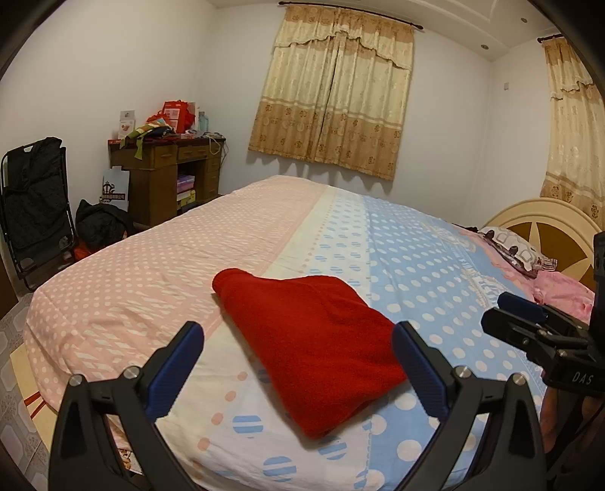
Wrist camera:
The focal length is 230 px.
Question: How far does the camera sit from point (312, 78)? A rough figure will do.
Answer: 1.75 m

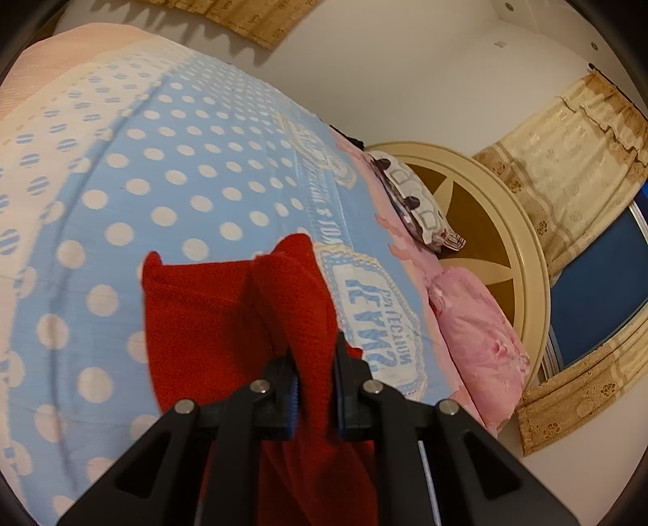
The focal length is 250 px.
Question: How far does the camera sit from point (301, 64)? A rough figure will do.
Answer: 1.28 m

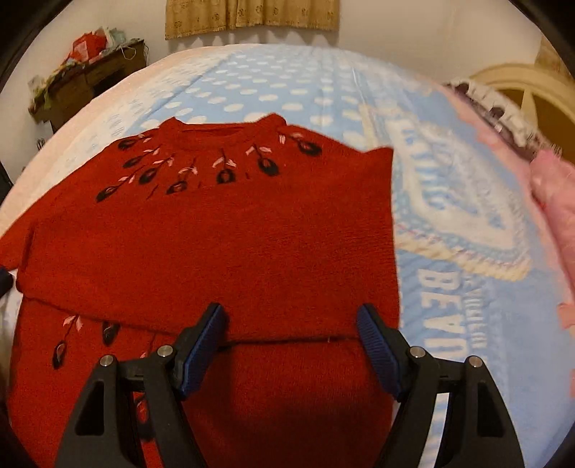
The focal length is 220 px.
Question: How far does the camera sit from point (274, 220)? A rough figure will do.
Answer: 0.15 m

